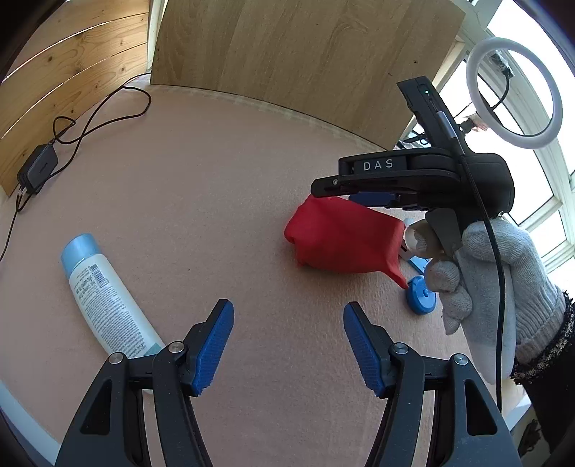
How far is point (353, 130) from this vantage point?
420mm

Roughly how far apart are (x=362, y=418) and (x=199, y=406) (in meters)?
0.156

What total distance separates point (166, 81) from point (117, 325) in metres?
0.504

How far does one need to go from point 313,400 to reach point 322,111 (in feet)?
1.577

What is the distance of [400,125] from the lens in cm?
38.5

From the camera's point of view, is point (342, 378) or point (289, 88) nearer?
point (342, 378)

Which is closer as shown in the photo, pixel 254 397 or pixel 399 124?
pixel 254 397

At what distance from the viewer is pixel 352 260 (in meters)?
0.201

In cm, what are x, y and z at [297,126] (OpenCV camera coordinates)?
(1.7, -21.8, 36.9)

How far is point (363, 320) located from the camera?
3.67 inches

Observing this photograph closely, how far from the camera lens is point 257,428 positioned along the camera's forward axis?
14.1 centimetres

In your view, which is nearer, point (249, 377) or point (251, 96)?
point (249, 377)

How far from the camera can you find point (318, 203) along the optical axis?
0.197 meters

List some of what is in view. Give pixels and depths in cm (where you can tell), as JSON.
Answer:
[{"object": "white spray bottle", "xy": [108, 298], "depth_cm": 13.2}, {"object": "ring light", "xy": [514, 93]}, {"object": "red cloth", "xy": [341, 237], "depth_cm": 19.5}, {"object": "wooden board", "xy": [305, 46]}, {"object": "grey charger", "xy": [38, 172]}, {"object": "blue round lid", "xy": [421, 296], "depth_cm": 24.0}]

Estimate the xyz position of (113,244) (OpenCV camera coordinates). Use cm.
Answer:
(-18.1, 0.0, 17.8)

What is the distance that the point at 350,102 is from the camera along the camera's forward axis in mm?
378

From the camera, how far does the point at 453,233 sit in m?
0.121

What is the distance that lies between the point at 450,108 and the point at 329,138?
0.374 metres
